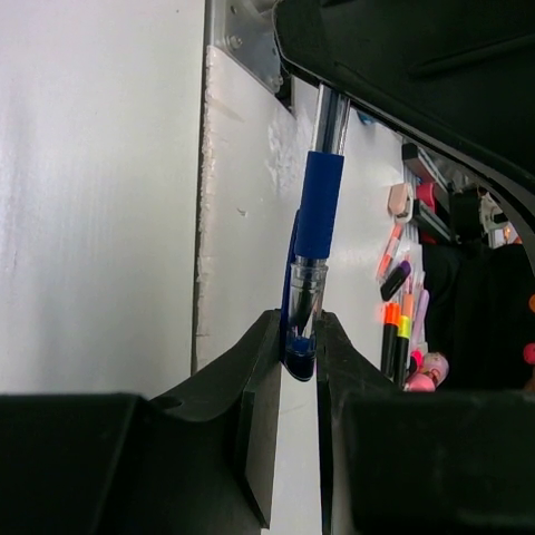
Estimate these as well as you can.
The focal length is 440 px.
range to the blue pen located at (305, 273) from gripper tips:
31 mm
